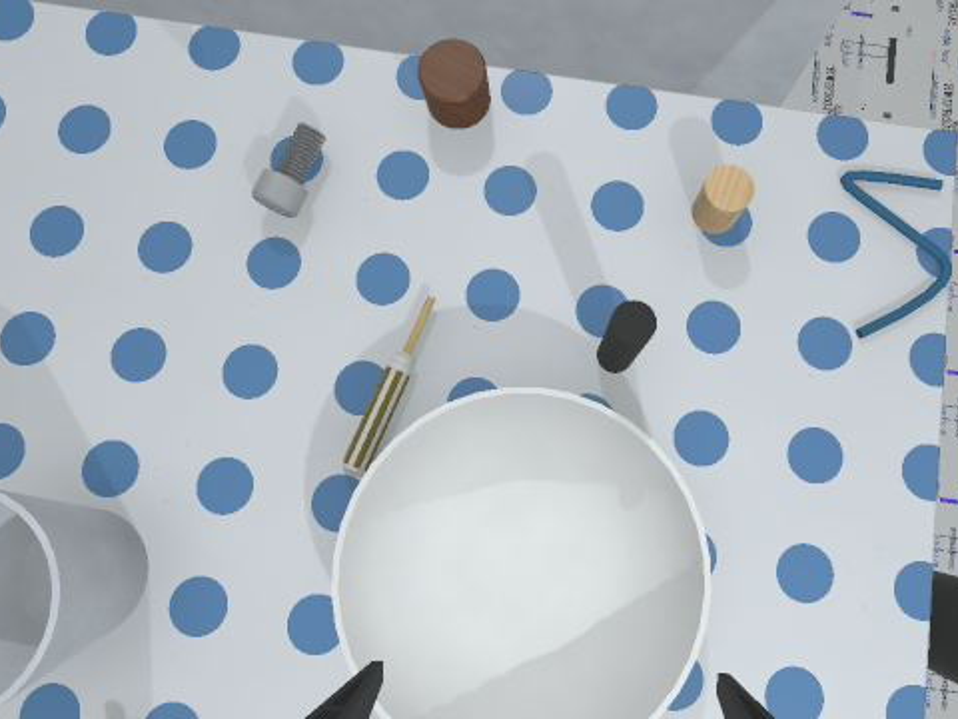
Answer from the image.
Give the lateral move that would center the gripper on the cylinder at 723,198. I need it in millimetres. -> right 83 mm
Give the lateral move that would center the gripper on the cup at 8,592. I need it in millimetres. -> left 264 mm
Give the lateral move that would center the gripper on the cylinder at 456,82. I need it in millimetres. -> left 52 mm
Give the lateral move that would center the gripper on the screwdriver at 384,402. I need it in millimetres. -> left 86 mm
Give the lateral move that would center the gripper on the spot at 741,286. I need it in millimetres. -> right 99 mm
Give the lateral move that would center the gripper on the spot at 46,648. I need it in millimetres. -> left 191 mm
